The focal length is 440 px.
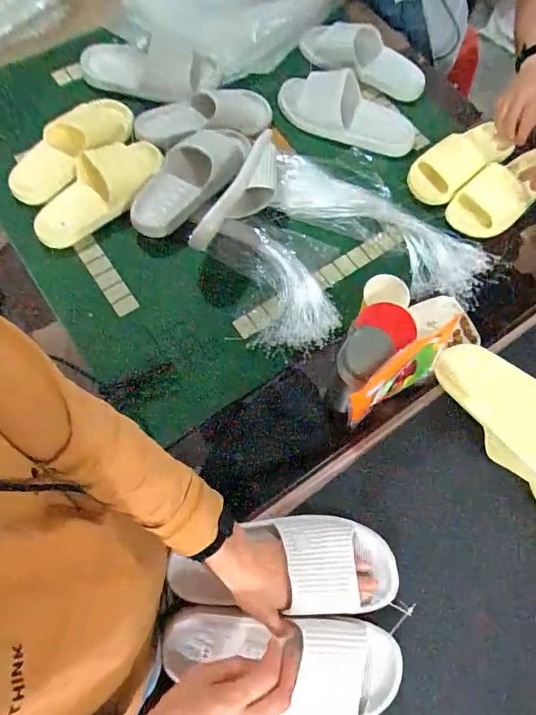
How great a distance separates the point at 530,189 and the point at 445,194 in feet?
0.461

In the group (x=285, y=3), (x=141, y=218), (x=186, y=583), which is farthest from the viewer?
(x=285, y=3)

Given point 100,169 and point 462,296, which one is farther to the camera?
point 100,169

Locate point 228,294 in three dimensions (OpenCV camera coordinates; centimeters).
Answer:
(-6.7, -10.5, 77.6)

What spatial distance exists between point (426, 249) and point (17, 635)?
76.9 cm

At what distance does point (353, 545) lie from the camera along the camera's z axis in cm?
50.4

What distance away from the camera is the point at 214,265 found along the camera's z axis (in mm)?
786

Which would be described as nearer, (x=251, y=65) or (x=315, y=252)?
(x=315, y=252)

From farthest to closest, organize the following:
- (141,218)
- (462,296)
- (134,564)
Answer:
(141,218), (462,296), (134,564)

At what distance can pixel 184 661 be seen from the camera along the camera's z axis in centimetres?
46.4

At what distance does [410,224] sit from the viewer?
805 millimetres

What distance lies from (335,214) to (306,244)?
10.7 centimetres

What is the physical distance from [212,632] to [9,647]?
274mm

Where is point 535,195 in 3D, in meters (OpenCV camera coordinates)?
(0.470, -0.282, 0.784)

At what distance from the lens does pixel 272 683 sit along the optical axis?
38.3cm

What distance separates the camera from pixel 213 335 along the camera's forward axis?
2.500 feet

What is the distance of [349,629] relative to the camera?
45.5 cm

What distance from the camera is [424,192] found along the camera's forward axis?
2.778ft

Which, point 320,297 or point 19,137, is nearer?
point 320,297

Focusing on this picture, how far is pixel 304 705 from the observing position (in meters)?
0.439

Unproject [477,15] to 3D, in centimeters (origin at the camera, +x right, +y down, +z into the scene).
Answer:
(64.3, -103.5, 142.2)

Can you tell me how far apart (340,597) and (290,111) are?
0.857 metres

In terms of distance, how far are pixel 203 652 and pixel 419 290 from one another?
2.093 feet
